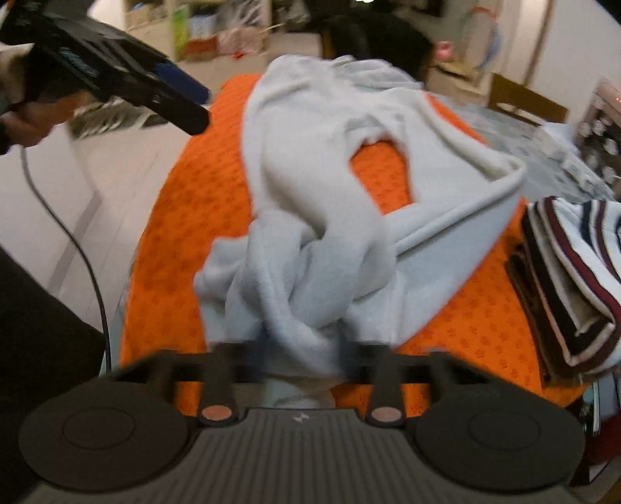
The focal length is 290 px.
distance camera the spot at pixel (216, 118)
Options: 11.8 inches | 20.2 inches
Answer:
20.2 inches
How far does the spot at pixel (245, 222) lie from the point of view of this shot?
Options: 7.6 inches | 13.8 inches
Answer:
13.8 inches
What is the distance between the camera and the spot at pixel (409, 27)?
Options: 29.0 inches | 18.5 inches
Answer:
29.0 inches
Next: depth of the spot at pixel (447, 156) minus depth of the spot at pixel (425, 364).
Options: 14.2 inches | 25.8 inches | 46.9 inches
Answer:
14.2 inches
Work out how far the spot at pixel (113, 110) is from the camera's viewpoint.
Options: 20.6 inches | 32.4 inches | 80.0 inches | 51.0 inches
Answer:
80.0 inches
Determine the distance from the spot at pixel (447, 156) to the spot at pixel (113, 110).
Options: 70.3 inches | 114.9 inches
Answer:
114.9 inches
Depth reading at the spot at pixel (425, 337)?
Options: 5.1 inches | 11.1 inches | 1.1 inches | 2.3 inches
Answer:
11.1 inches
